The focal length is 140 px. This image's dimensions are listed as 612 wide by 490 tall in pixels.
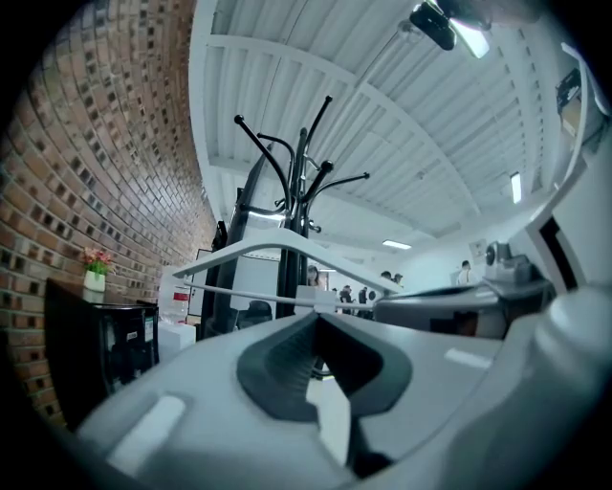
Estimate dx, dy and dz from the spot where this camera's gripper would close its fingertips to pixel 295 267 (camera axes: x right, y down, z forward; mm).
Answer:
(-36, -9, 148)

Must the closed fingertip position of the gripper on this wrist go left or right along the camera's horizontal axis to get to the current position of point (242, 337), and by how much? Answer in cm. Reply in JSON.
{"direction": "left", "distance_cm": 4.6}

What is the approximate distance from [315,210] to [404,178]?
1678 mm

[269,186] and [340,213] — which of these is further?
[340,213]

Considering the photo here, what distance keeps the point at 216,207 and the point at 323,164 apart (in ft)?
8.800

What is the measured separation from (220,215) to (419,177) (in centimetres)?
361.2

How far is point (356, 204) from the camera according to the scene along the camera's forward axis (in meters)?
2.375

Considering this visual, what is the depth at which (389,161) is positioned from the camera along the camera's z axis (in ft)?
5.485

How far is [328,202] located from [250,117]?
1.813 meters

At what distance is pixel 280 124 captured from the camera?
1.307m

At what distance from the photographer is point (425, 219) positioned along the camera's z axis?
9.648 ft

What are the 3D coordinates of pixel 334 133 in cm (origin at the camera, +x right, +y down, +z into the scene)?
(25.4, -124.5, 140.1)

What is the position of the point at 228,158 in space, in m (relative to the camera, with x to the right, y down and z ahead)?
(-1.149, -1.164, 1.655)

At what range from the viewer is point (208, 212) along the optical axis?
1954mm

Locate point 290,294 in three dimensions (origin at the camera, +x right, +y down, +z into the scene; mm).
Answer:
(-37, 89, 239)

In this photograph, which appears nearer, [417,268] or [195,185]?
[195,185]

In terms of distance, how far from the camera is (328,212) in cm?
291.8

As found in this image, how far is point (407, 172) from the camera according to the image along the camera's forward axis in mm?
1802

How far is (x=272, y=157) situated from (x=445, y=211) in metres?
3.936

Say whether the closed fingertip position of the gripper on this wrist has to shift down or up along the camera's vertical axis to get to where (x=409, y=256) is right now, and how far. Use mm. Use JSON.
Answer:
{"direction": "down", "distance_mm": 364}

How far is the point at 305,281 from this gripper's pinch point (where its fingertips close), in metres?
0.156

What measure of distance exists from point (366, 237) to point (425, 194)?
2.028 meters

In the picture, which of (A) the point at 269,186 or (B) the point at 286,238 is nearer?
(B) the point at 286,238

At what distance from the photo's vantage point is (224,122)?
118.1 cm

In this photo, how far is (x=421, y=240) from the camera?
152.47 inches

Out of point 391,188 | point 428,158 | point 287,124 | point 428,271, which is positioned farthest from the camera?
point 428,271

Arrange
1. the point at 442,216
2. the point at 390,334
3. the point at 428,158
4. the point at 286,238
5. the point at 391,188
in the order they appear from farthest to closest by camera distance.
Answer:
1. the point at 442,216
2. the point at 391,188
3. the point at 428,158
4. the point at 286,238
5. the point at 390,334
